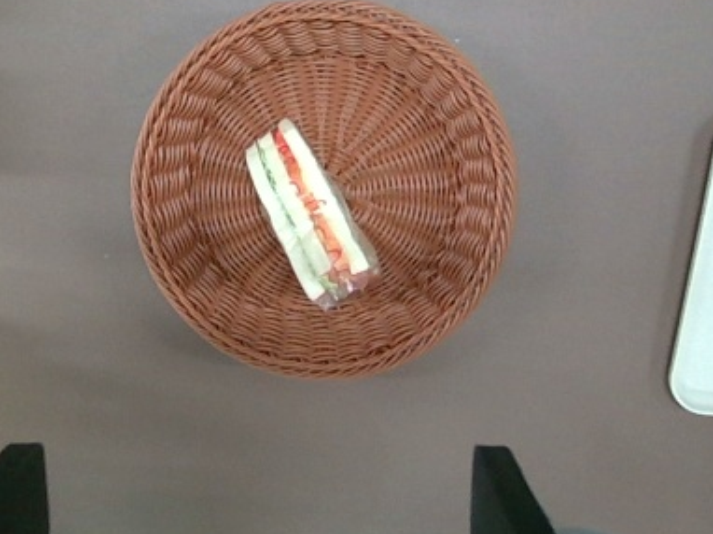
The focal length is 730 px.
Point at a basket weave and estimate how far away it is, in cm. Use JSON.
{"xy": [398, 116], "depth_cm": 58.0}
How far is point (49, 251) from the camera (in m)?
0.621
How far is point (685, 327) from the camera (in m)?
0.618
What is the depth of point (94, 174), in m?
0.608
